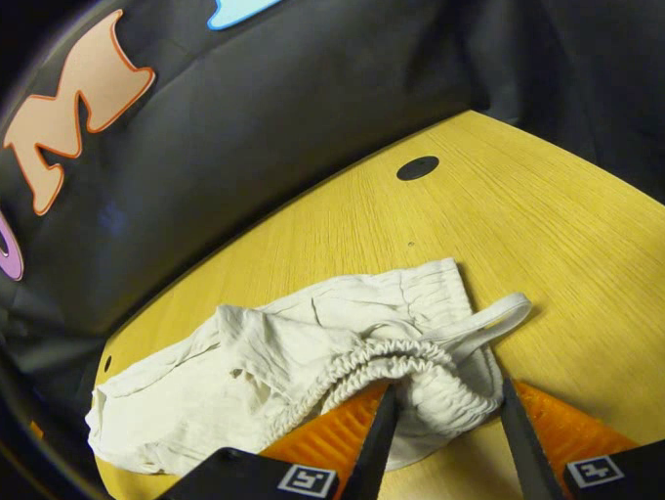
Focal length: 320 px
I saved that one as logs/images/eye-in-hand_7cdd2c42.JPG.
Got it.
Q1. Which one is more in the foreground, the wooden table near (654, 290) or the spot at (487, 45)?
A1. The wooden table near (654, 290)

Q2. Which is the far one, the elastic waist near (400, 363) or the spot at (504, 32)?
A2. The spot at (504, 32)

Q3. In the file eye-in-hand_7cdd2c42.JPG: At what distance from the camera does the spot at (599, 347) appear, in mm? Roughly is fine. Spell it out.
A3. One hundred three millimetres

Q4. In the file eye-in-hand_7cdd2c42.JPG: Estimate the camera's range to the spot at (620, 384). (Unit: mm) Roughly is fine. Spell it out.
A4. Eighty-three millimetres

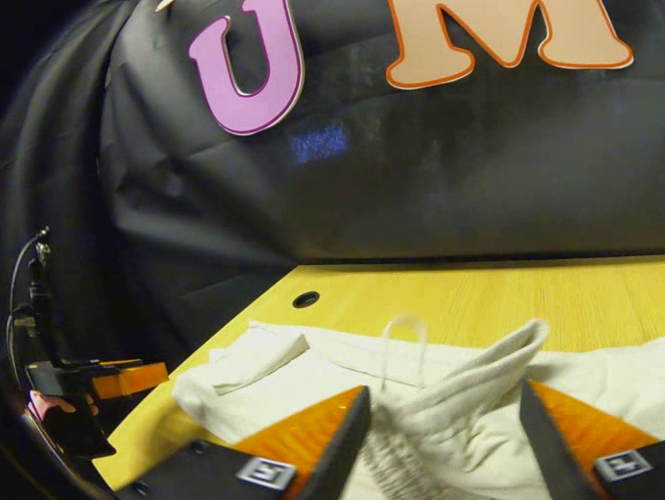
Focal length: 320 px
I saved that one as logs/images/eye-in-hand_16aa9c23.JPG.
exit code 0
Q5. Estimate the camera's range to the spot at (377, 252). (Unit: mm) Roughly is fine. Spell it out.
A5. Five hundred twenty-nine millimetres

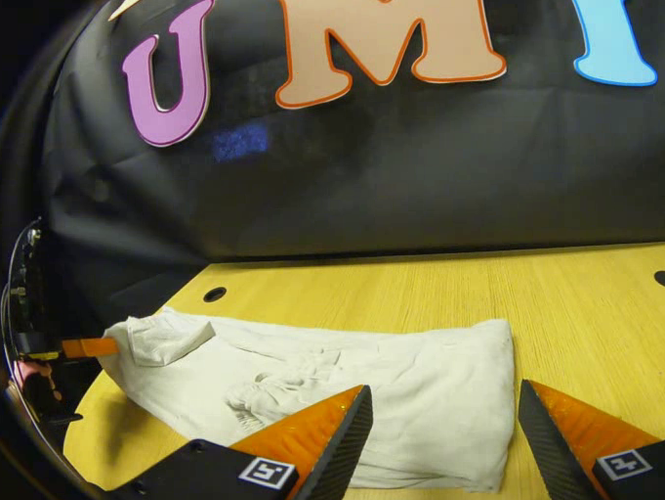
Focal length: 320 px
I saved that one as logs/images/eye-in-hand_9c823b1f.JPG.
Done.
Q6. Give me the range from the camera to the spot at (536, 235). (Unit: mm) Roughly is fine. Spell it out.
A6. Four hundred twenty-nine millimetres

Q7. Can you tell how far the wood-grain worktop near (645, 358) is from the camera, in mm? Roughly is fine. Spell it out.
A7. Two hundred millimetres

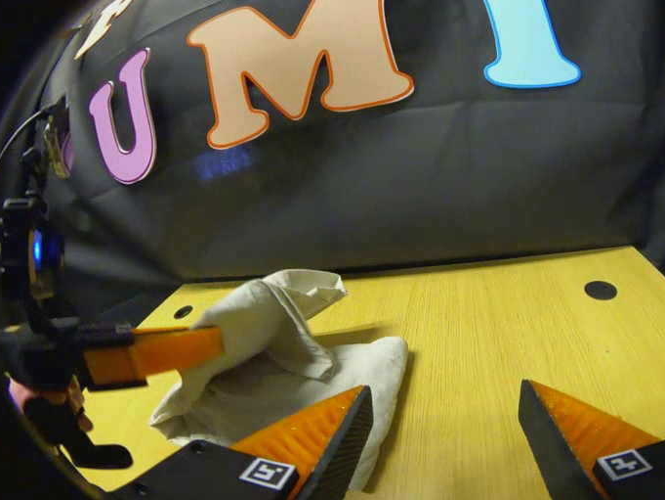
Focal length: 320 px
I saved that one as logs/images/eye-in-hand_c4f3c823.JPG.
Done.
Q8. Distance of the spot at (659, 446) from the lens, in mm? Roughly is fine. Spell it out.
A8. Thirty-five millimetres

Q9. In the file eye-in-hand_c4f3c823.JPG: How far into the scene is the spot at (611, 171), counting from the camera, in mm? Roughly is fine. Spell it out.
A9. Three hundred forty millimetres

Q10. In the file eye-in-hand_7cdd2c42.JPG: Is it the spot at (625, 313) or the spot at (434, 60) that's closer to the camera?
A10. The spot at (625, 313)

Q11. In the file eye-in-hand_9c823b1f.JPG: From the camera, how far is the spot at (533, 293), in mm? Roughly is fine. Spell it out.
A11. Three hundred eighty-two millimetres

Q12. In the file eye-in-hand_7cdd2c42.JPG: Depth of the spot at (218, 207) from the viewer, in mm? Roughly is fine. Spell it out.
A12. Four hundred ninety-nine millimetres

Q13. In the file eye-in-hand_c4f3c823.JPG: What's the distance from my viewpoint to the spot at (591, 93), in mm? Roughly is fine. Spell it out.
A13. Three hundred three millimetres

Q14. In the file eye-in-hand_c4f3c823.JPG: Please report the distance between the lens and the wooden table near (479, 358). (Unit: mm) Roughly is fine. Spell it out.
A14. Three hundred twenty-five millimetres

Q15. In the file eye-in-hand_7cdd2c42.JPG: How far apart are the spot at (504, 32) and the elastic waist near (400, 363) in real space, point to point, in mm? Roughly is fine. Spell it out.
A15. Five hundred sixty-six millimetres

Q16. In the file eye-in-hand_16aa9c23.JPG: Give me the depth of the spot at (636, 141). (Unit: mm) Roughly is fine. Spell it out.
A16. Two hundred twenty-six millimetres

